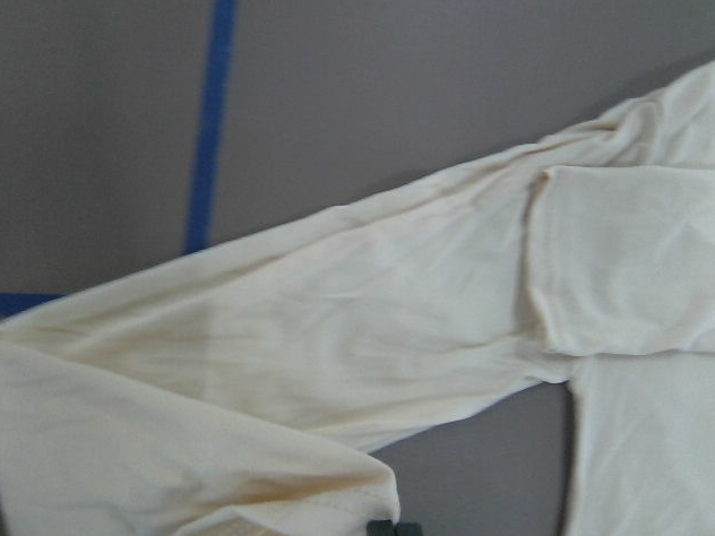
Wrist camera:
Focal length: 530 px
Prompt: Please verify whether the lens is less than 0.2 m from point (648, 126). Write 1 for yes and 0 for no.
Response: 0

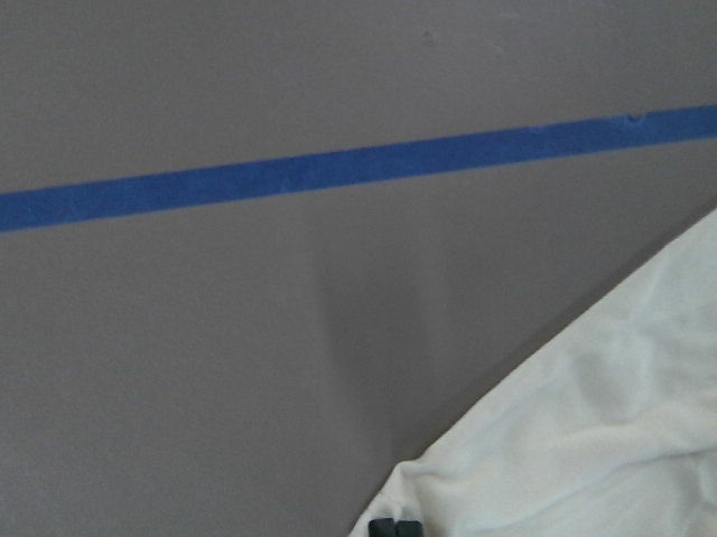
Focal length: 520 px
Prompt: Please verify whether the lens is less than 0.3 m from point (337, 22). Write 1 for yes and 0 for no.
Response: 1

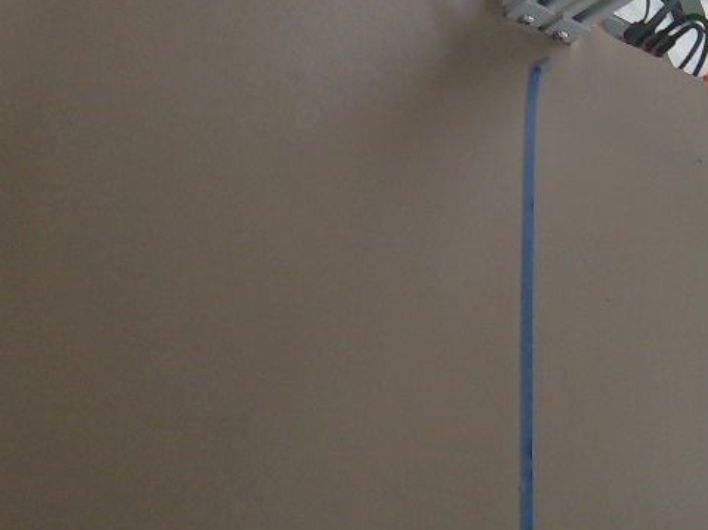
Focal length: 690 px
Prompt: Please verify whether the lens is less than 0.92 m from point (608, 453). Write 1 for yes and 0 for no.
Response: 1

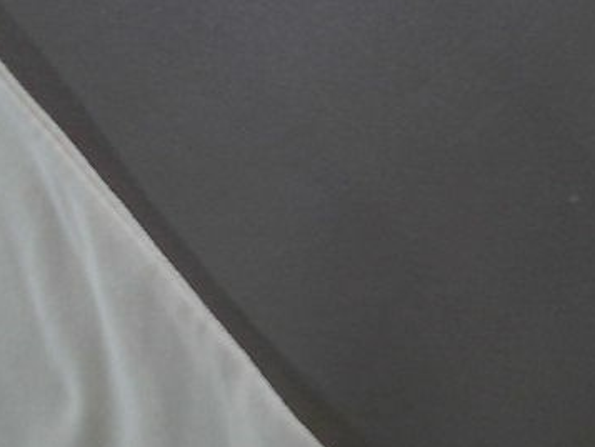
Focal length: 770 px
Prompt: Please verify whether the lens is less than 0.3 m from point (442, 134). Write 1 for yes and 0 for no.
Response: 1

